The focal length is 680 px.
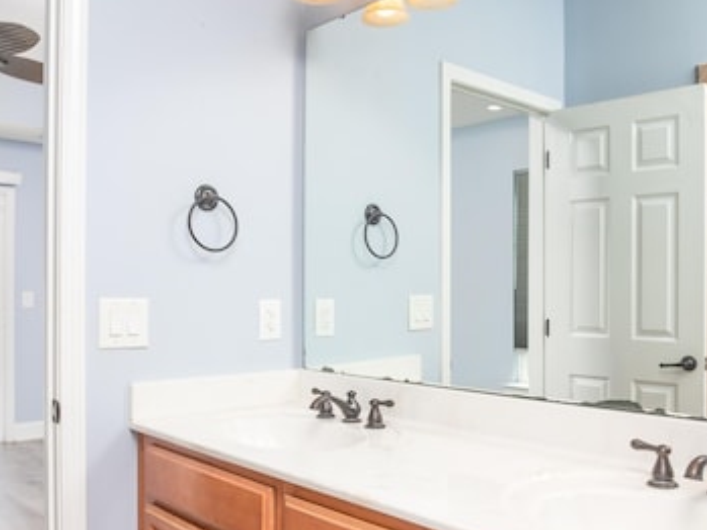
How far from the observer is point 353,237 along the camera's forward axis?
2107 mm

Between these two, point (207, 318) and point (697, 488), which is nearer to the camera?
point (697, 488)

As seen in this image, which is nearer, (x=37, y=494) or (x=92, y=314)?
(x=92, y=314)

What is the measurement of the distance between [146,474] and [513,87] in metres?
1.34

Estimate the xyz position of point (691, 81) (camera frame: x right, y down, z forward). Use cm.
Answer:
(67, -36, 134)

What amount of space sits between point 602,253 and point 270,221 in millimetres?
1011

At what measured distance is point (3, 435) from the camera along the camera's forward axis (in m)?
5.63

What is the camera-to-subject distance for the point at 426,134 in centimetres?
196

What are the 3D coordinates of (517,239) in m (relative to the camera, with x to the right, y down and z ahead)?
(0.41, -0.06, 1.68)

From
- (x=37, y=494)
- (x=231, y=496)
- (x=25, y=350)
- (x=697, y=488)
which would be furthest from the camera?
(x=25, y=350)

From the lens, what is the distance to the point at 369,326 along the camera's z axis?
79.8 inches

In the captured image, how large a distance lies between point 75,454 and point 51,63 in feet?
3.15

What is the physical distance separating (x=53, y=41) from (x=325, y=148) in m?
0.79

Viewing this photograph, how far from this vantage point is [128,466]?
1.78 meters

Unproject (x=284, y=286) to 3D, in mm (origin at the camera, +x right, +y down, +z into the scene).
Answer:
(-210, 69, 2116)

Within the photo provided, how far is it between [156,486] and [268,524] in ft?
1.64

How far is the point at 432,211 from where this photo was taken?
6.34ft

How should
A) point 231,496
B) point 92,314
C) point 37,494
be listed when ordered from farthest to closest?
1. point 37,494
2. point 92,314
3. point 231,496

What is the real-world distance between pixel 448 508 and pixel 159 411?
3.35 feet

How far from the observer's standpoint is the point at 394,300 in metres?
2.00

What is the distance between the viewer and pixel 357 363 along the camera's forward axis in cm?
203

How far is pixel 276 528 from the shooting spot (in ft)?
4.31

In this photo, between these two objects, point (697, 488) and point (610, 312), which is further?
point (610, 312)
